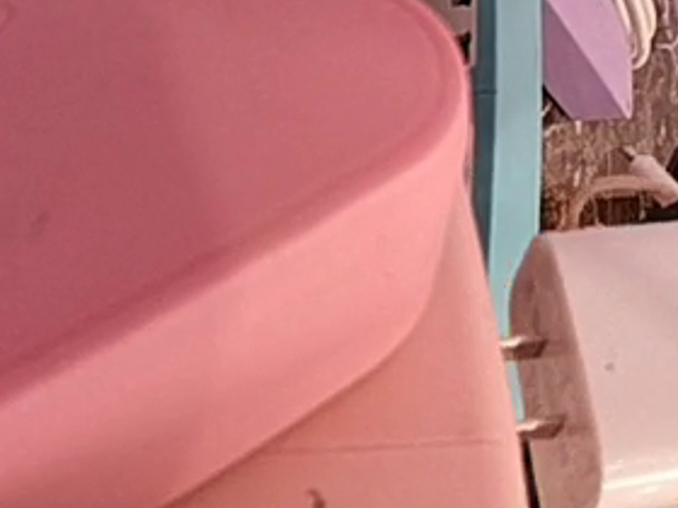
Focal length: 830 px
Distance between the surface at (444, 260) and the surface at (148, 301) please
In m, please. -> Measured point to point, the surface at (444, 260) and the surface at (148, 301) are 0.05 m apart.
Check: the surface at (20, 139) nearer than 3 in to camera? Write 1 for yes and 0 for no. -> 1
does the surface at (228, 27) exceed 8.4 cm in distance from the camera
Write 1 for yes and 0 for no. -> 0
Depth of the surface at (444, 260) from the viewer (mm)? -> The surface at (444, 260) is at a depth of 89 mm.
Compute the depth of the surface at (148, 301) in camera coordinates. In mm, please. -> From the lens, the surface at (148, 301) is about 49 mm away.
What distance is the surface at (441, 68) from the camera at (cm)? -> Seen from the camera, the surface at (441, 68) lies at a depth of 6 cm.
